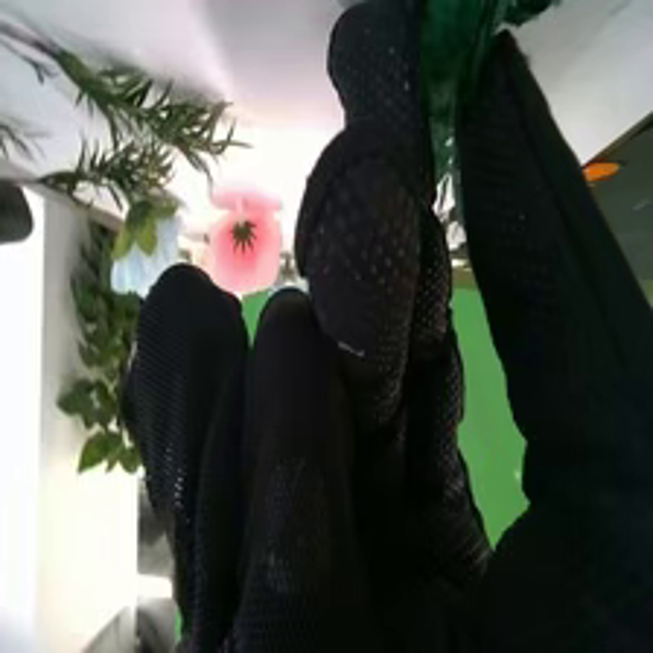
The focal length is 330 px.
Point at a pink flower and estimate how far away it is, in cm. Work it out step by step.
Pixel: (243, 252)
Edges: (211, 237), (280, 246)
Size in the image = √((280 - 211)² + (246 - 237)²) = 70 px
Physical size ≈ 5.0 cm
Depth = focal length × physical size / size in the image = 330 × 5.0 / 70 = 23.6 cm
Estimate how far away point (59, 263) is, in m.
2.43
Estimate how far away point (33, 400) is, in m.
2.31
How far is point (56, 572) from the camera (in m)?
2.44
